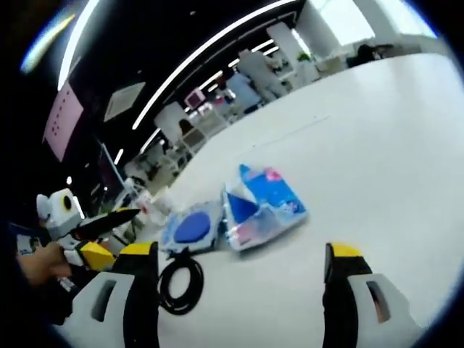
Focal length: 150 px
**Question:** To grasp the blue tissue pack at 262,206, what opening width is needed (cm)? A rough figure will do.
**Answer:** That'd be about 11 cm.

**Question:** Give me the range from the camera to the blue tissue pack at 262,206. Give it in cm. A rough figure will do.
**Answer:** Somewhere near 16 cm.

